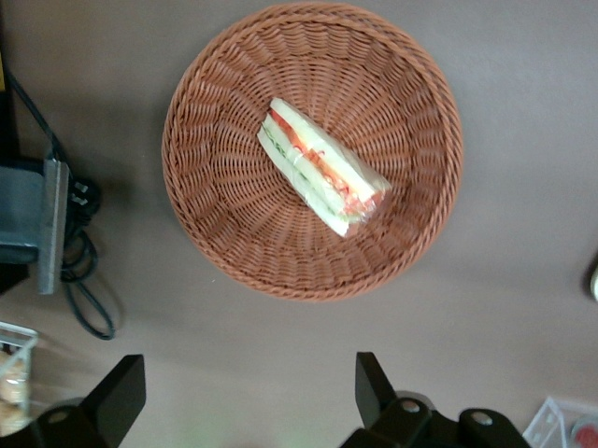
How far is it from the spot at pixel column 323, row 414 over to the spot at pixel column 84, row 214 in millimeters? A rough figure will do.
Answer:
436 millimeters
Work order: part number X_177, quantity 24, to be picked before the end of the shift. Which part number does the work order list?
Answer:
The work order lists part number X_177.
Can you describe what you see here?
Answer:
A wrapped sandwich sits in a round woven basket on a grey surface, with a black cable to the left, parts of clear or white containers at the lower corners, and black gripper parts along the bottom edge.
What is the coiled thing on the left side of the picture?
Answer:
A black cable
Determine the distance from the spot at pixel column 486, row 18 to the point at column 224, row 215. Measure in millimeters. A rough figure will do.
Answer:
333 millimeters
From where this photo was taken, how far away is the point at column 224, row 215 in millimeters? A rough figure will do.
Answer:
414 millimeters
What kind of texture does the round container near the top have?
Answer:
It has a woven, wicker-like texture.
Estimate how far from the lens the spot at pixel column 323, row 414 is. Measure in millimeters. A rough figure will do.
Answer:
551 millimeters
